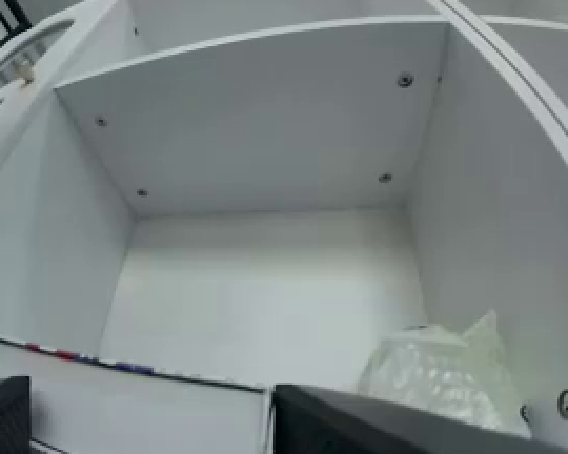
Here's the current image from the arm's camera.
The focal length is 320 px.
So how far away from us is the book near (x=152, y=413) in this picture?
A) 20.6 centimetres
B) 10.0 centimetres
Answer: B)
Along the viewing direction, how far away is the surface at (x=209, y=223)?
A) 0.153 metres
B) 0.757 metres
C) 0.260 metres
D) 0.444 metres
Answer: D)
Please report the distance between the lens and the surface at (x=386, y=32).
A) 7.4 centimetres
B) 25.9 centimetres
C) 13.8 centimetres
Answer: B)
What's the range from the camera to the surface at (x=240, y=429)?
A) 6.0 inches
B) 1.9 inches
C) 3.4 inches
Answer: C)
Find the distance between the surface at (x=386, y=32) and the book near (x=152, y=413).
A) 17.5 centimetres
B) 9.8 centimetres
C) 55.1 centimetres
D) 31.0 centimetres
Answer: D)
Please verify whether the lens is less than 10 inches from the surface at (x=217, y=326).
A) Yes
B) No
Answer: B)
